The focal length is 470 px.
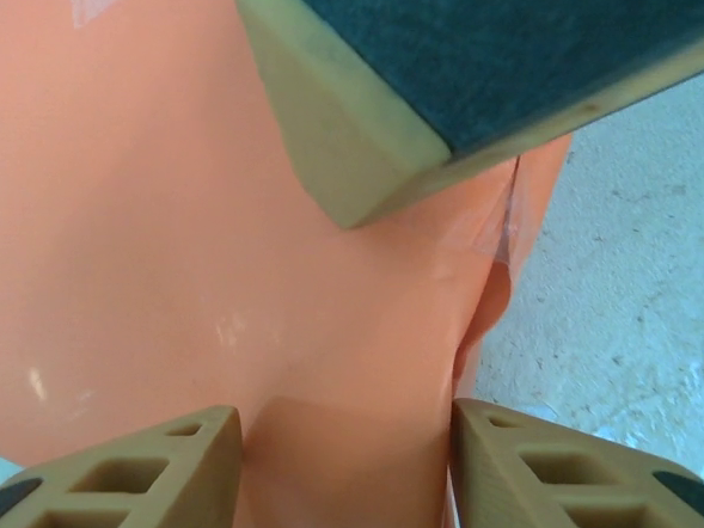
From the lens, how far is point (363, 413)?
85mm

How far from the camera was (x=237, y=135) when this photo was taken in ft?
0.335

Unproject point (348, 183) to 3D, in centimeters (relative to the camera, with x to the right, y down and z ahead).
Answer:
(-0.1, -1.1, 6.1)

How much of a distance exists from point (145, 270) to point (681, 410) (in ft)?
0.481

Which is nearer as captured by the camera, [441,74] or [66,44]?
[441,74]

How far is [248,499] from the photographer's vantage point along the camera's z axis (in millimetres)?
92

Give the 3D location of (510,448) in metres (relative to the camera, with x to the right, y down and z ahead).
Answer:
(0.024, 0.028, 0.071)

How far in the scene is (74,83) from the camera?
0.120 m

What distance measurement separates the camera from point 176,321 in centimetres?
10.3

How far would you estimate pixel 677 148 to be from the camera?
0.456 ft

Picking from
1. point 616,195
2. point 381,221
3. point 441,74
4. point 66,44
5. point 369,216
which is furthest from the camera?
point 616,195

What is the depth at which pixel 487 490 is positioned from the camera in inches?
2.85

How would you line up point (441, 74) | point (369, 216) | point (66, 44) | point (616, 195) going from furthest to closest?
point (616, 195), point (66, 44), point (369, 216), point (441, 74)

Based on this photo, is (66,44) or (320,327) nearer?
(320,327)

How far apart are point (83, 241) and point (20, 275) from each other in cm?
2.3

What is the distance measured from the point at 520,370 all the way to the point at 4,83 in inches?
6.87

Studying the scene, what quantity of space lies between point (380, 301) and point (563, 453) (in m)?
0.038

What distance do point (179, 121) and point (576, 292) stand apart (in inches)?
4.81

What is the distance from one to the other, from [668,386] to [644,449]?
0.062ft

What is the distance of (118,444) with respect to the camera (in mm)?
74

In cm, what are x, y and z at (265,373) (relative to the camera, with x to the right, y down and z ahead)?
(-1.7, 2.2, 9.2)

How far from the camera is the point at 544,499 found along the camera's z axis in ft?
0.194
